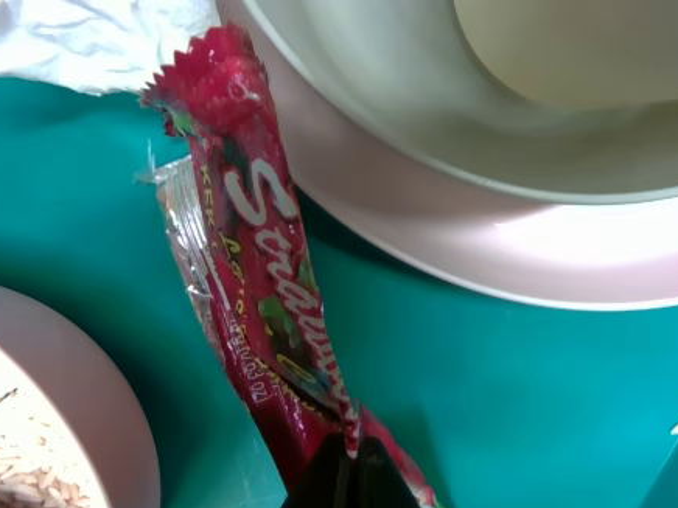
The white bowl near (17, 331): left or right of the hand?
My answer: left.
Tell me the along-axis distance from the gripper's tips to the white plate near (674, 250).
I'd say 3.2 cm.
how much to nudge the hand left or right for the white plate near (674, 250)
About 7.2 cm to the right, I think.
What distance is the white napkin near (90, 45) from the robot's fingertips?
The gap is 8.6 cm.
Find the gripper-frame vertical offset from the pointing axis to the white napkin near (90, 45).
Shift 7.1 cm up.
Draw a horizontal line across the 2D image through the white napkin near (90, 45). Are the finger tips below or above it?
The finger tips appear below the white napkin near (90, 45) in the 2D image.
